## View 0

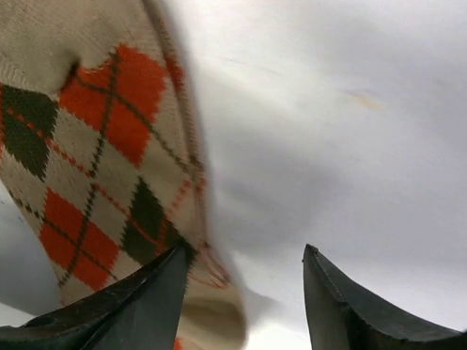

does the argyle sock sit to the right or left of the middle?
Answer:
left
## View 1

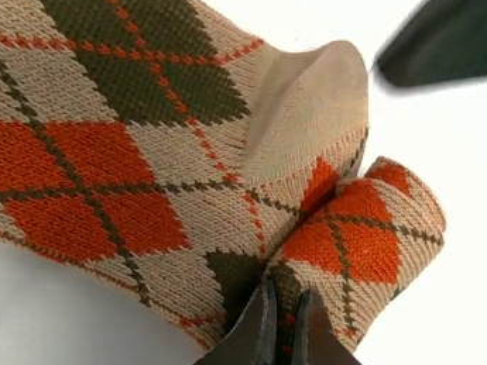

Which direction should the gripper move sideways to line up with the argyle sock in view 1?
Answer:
left
